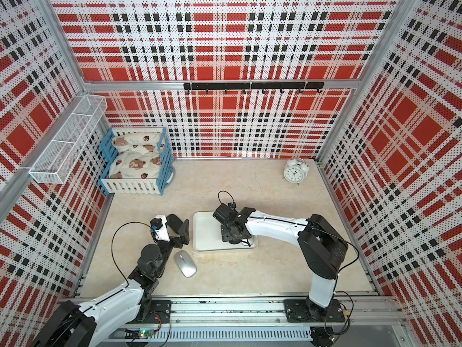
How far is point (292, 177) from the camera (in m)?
1.104
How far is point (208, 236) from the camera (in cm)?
92.8
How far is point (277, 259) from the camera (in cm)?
87.2
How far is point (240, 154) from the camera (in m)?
1.274
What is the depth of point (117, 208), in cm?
102.5
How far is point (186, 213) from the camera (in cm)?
101.5
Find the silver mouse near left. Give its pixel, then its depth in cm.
(188, 269), 86.4 cm
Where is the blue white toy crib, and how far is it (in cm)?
(167, 174), 114.1 cm
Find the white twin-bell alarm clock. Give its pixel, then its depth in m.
(295, 171), 1.067 m
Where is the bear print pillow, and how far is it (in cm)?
(148, 141), 109.2 cm
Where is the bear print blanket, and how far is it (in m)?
(130, 164), 1.082 m
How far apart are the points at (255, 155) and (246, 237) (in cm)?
60.3
